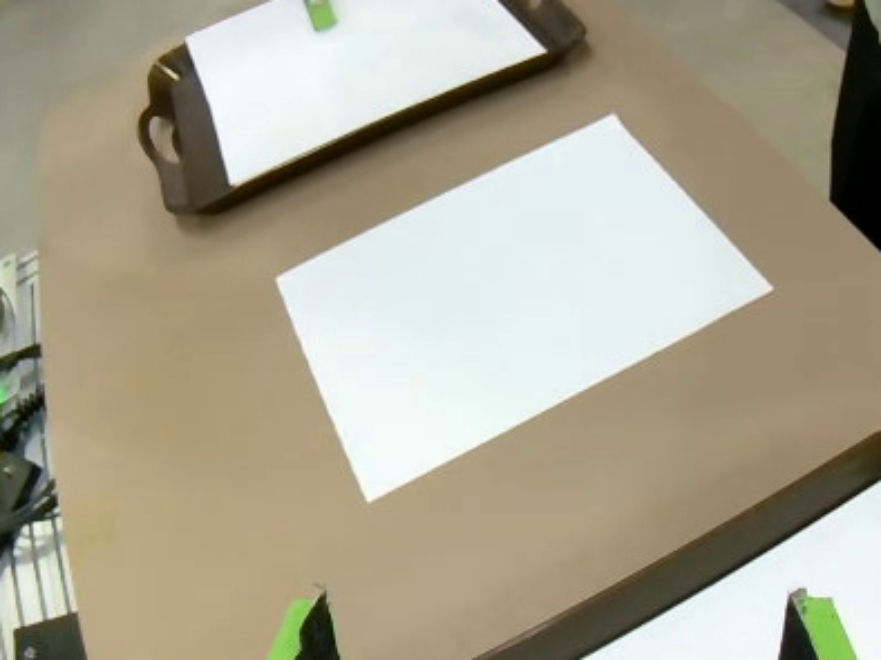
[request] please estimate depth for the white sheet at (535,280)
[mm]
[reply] 547 mm
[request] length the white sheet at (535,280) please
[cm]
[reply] 29.2 cm
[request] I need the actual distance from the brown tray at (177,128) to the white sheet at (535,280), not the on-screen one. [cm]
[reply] 42.1 cm
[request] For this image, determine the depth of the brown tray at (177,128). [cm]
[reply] 69.6 cm
